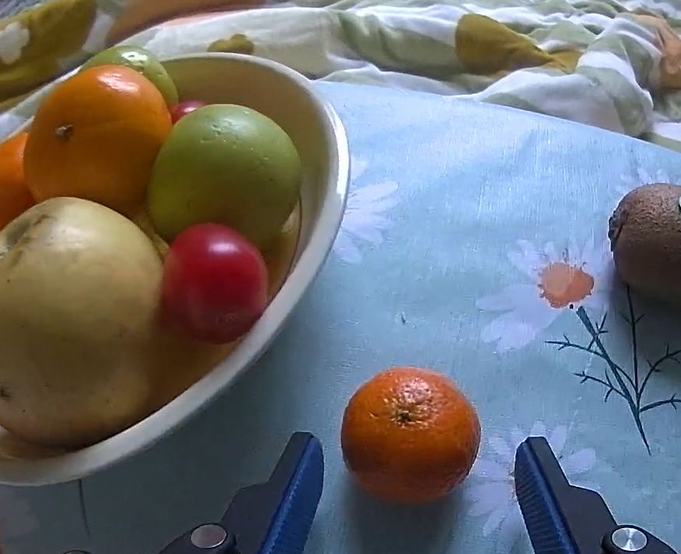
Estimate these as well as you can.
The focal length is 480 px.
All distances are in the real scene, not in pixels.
the point at (131, 88)–the point at (574, 412) distance: 0.180 meters
the point at (201, 376) distance to camera: 0.124 meters
distance camera to the point at (574, 412): 0.133 meters
the point at (303, 123) distance from lens: 0.180 meters
the point at (163, 2)/the point at (131, 88) closer to camera: the point at (131, 88)
range to the point at (87, 50): 0.649 meters
3D dist the point at (163, 2) to the point at (201, 376): 0.751 meters
